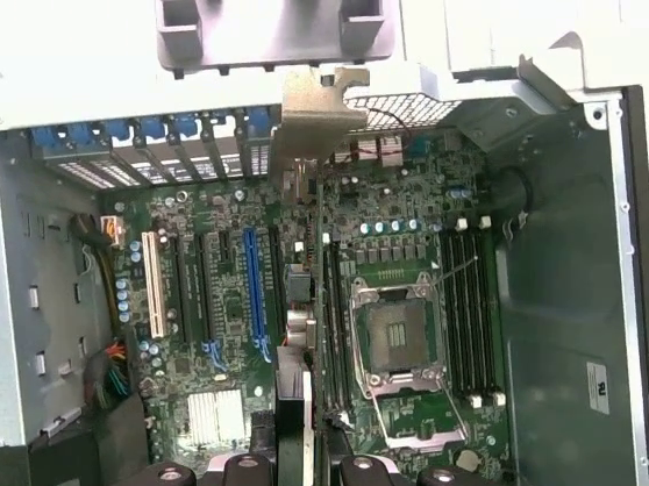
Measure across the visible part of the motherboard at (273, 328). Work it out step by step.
Physical size: about 30.5 cm
Edges: (137, 346), (496, 301)
Apparent size = sqrt((496 - 137)^2 + (346 - 301)^2) = 362 px
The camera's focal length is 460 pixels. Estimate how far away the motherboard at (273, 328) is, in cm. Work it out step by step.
Depth = focal length * physical size / apparent size = 460 * 30.5 / 362 = 38.8 cm
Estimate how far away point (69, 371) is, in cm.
29.7
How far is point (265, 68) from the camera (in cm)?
40.2
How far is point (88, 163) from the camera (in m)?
0.29
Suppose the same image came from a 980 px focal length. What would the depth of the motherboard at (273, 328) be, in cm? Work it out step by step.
Depth = focal length * physical size / apparent size = 980 * 30.5 / 362 = 82.6 cm
